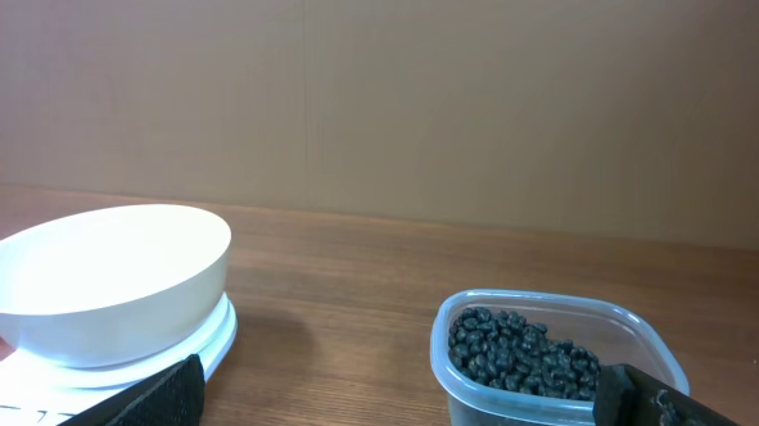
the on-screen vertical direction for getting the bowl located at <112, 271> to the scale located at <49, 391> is down
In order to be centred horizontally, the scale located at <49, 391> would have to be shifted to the right.
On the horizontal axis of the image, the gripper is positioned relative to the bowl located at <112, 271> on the right.
